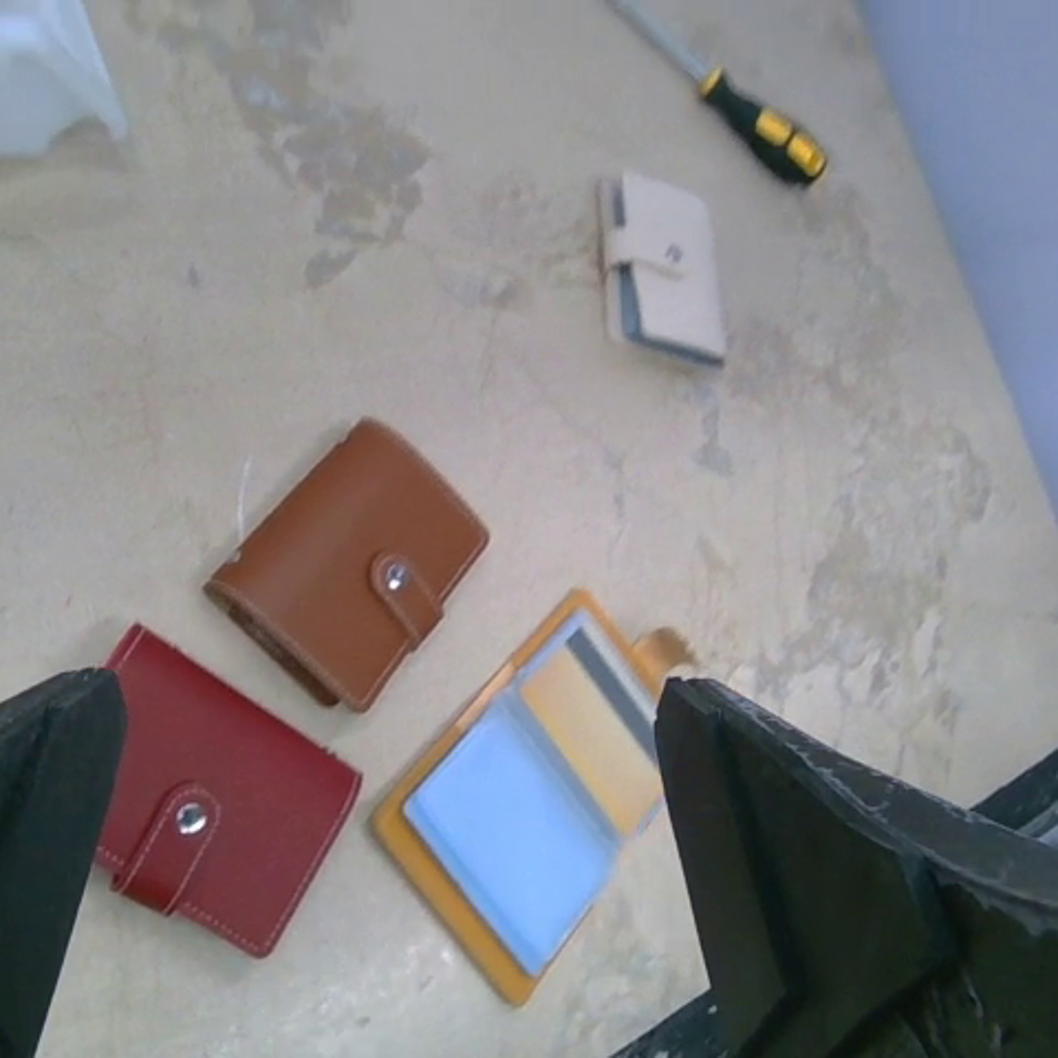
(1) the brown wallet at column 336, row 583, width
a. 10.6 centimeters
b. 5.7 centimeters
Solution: a
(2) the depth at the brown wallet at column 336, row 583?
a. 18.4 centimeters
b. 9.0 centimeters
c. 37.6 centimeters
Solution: c
